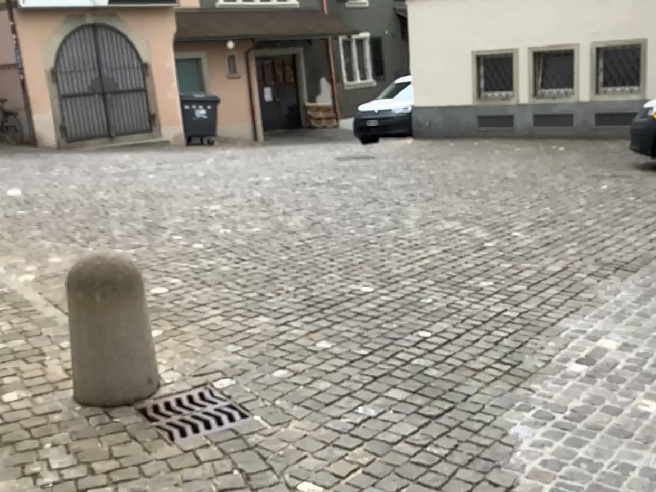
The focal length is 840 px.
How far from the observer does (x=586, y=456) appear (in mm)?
3250

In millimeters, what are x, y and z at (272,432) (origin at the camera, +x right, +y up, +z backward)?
(-229, -777, -3475)

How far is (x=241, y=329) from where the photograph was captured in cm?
481

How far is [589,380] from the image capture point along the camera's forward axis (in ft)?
13.4

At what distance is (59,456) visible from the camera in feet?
11.0

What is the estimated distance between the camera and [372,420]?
3.58m

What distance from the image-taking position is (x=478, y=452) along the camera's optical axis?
10.8 feet

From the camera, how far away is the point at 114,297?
3842 mm

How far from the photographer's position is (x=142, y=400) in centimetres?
387

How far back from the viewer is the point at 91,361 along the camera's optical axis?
3827mm
